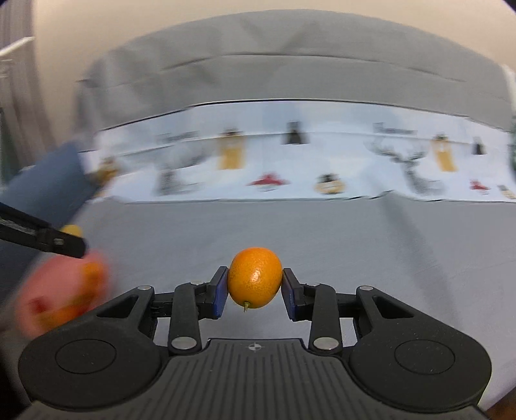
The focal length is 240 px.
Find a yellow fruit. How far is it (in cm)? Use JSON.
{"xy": [255, 276], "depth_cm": 12.5}
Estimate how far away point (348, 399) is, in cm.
3.7
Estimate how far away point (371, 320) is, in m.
0.07
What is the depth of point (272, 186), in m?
0.53
